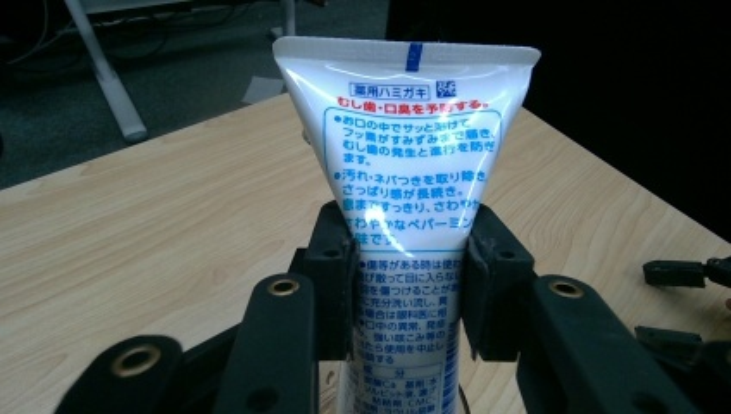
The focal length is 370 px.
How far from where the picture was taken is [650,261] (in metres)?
0.326

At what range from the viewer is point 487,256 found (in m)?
0.079

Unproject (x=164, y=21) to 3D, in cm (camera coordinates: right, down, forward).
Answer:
(-88.0, -81.6, 163.4)

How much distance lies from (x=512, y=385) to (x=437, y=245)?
9.14 inches

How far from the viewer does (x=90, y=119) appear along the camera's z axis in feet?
3.982

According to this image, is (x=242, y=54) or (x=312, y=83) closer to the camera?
(x=312, y=83)

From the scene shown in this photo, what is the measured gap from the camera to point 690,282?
310mm

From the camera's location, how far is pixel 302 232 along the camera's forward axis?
12.73 inches

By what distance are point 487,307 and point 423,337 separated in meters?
0.019

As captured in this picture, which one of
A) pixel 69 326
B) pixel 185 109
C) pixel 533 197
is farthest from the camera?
pixel 185 109

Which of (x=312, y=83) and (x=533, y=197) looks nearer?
(x=312, y=83)

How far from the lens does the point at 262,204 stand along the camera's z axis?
336 millimetres

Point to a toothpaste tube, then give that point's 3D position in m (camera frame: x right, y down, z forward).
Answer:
(406, 173), at (0.010, -0.007, 0.085)

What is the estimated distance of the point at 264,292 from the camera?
70mm

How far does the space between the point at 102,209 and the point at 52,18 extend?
1554mm

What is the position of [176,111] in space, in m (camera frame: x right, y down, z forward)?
(-0.650, -0.331, 1.290)

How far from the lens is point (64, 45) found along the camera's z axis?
142.6 cm

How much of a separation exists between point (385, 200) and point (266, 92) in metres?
1.451
